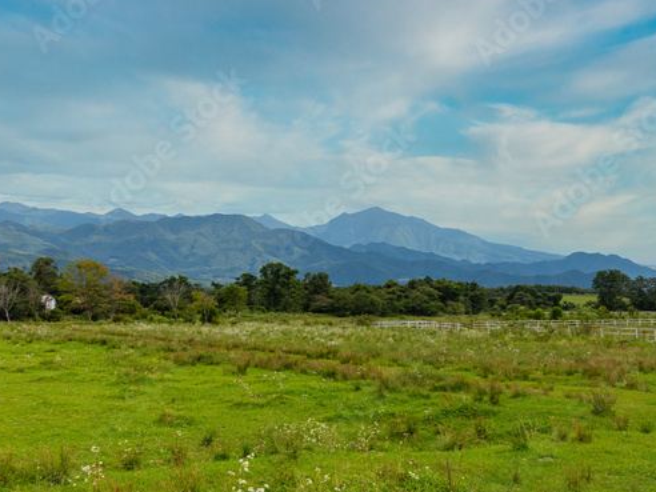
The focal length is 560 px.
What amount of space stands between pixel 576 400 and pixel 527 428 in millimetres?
4022

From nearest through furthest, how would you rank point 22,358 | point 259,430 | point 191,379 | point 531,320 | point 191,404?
point 259,430, point 191,404, point 191,379, point 22,358, point 531,320

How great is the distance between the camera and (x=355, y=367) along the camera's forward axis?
25150 millimetres

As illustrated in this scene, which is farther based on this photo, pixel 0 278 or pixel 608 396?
pixel 0 278

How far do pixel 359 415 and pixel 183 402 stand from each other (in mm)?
5866

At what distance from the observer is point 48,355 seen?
1262 inches

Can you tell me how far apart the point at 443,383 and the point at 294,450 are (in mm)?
8777

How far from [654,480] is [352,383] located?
42.9 ft

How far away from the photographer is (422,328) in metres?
53.6

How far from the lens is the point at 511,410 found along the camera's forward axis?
51.2 feet

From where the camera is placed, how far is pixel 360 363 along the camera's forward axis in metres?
27.8

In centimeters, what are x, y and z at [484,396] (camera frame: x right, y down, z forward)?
(510, 485, 1764)

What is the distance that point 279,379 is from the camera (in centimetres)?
2252

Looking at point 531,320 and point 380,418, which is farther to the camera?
point 531,320

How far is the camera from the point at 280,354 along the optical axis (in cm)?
3021

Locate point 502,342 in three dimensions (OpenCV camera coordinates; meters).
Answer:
(12.36, 6.86, 38.19)

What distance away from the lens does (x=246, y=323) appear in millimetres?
65335

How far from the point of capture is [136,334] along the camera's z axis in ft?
146

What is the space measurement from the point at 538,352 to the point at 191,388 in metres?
19.0

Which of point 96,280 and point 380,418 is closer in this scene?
point 380,418

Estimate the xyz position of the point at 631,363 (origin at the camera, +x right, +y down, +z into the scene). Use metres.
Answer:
(14.77, 5.89, 25.20)

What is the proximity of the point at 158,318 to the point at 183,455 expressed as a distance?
228 ft

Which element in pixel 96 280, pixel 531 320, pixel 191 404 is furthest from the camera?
pixel 96 280
